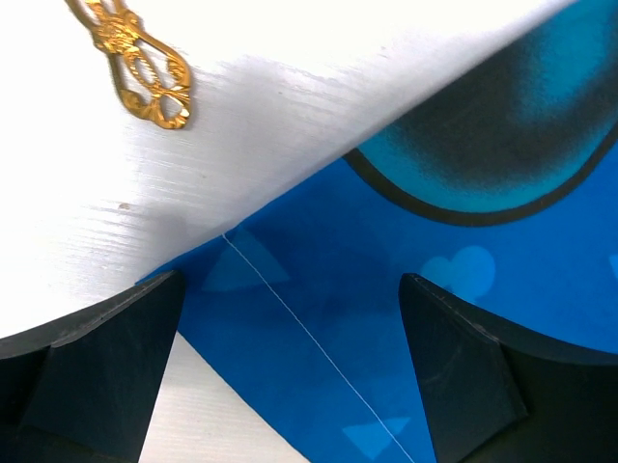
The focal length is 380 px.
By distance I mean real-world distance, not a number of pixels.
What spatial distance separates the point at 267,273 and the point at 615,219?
0.161 meters

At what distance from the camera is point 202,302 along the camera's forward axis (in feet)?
0.508

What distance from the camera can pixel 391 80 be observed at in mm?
138

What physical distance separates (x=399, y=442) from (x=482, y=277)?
0.101 metres

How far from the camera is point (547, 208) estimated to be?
166mm

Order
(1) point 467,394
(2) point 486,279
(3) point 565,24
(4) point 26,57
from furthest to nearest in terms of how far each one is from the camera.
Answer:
(2) point 486,279 > (3) point 565,24 > (4) point 26,57 > (1) point 467,394

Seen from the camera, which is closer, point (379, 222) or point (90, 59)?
point (90, 59)

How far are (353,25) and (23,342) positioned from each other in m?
0.133

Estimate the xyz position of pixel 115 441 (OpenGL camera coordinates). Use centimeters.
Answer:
(-5.0, -5.4, -9.8)

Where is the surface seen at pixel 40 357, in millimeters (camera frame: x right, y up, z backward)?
(-50, -23, -70)

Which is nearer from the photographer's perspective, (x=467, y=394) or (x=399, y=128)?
(x=467, y=394)

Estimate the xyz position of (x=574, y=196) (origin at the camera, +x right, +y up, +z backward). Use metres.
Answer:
(0.119, 0.018, -0.165)

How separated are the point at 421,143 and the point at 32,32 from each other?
13.7 centimetres

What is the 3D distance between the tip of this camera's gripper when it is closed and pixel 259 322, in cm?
2.7

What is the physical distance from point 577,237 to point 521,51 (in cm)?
8.9

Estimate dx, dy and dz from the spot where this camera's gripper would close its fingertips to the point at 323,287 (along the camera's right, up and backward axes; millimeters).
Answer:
(13, -4, -11)

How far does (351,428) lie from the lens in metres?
0.191

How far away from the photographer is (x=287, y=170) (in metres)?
0.143

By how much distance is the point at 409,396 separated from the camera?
0.190 m

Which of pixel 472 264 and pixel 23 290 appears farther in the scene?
pixel 472 264

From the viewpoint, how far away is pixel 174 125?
13.1cm

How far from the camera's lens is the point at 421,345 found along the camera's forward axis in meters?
0.123

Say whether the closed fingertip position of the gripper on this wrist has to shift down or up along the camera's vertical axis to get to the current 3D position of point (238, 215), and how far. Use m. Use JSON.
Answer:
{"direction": "up", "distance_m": 0.026}

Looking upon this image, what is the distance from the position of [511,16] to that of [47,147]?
17.2 centimetres

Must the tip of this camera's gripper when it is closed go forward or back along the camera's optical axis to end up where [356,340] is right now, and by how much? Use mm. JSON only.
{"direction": "forward", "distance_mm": 23}

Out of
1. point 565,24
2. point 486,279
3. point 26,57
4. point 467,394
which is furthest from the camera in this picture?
point 486,279

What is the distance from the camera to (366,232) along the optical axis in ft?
0.509
